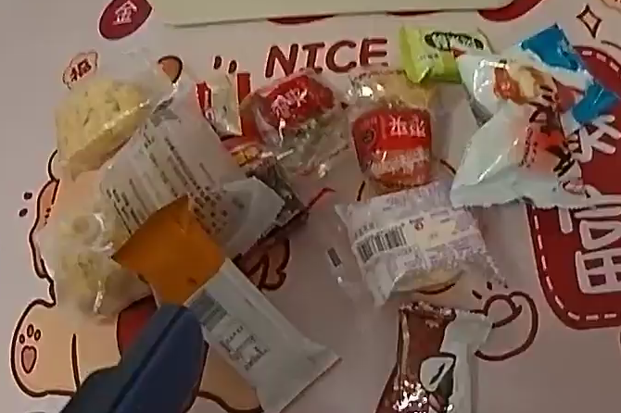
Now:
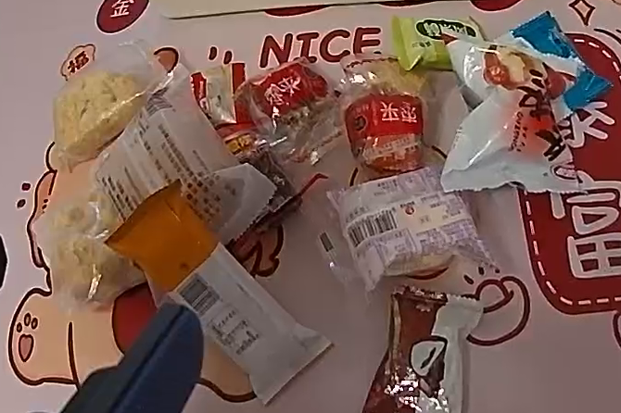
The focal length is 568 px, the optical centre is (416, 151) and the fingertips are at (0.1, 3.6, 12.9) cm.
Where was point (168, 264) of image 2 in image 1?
[174, 278]
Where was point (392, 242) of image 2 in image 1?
[402, 258]
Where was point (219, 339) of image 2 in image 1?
[227, 354]
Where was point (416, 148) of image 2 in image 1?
[425, 162]
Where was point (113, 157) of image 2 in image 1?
[117, 169]
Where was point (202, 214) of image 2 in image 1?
[209, 228]
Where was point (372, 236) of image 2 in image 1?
[381, 252]
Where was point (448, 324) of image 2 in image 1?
[457, 340]
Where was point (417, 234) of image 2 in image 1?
[427, 250]
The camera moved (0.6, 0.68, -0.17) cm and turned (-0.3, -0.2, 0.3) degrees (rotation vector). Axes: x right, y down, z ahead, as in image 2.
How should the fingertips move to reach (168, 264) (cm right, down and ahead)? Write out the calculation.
Match in image 1: (174, 278)
Lens distortion: too large to triangulate
Depth ≈ 26.7 cm
Right of the camera ≈ -12.7 cm
Down from the camera ≈ 5.8 cm
Offset = (right, down, depth) - fingertips = (-12.7, 5.8, 26.7) - (0.1, 3.6, 12.9) = (-12.8, 2.2, 13.8) cm
Between the fingers? no
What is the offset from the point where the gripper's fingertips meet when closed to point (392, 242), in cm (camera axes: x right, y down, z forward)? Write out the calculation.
Match in image 1: (402, 258)
Lens distortion: too large to triangulate
Depth ≈ 28.8 cm
Right of the camera = (x - centre x) × depth / focal length = (392 - 416) × 28.8 / 568 = -1.2 cm
Down from the camera = (y - centre y) × depth / focal length = (242 - 151) × 28.8 / 568 = 4.6 cm
Offset = (right, down, depth) - fingertips = (-1.2, 4.6, 28.8) - (0.1, 3.6, 12.9) = (-1.3, 1.0, 15.9) cm
Between the fingers? no
